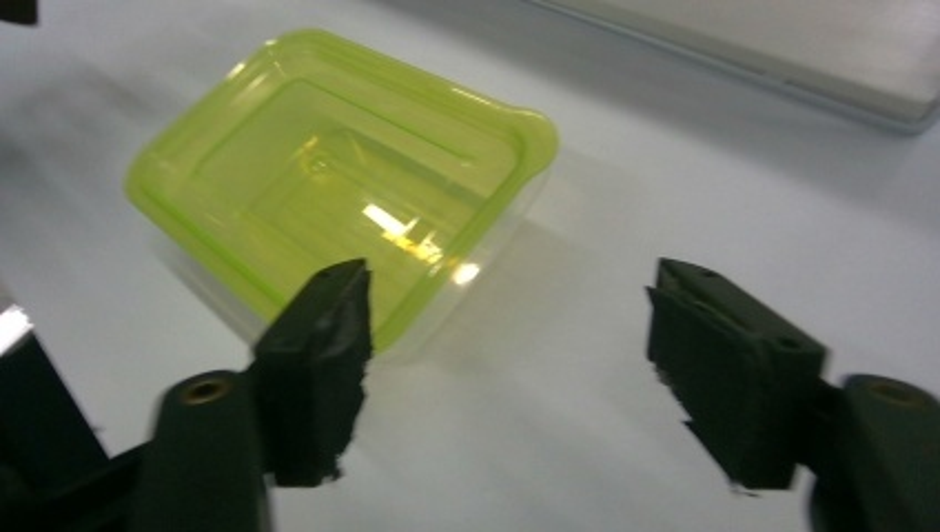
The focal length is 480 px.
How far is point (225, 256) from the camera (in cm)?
17.3
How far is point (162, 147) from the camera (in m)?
0.198
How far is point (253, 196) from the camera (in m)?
0.229
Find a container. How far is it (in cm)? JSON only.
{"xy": [340, 160], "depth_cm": 23.1}
